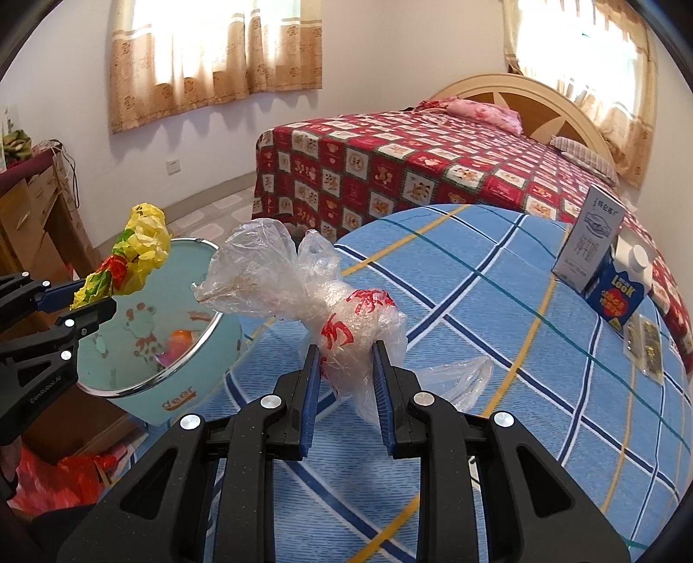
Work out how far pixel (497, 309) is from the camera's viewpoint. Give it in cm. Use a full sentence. Pixel (497, 309) lies at roughly 21.6 centimeters from the camera.
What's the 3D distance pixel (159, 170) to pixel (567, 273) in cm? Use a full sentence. Going straight from pixel (159, 170) to pixel (567, 273) covers 186.2 centimeters.
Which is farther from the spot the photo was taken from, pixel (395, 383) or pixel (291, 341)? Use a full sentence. Of pixel (395, 383) and pixel (291, 341), the more remote from the camera is pixel (291, 341).
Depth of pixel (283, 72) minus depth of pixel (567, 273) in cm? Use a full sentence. Behind pixel (567, 273), at a greater camera distance, sits pixel (283, 72), by 117.1 centimeters.
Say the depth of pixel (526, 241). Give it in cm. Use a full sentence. Seen from the camera, pixel (526, 241) lies at a depth of 30.4 centimeters.
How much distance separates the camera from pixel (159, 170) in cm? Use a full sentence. Pixel (159, 170) is at a depth of 125.1 centimeters.
